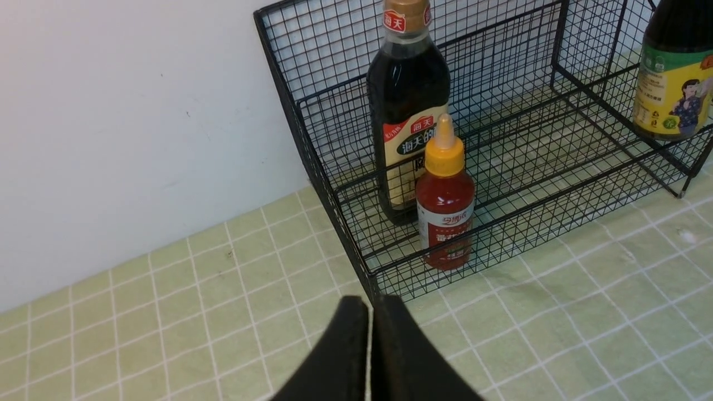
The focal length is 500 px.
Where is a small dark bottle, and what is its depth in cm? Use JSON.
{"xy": [407, 76], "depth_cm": 39.6}
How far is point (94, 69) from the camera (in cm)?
44.6
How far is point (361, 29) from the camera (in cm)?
52.1
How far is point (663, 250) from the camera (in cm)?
53.0
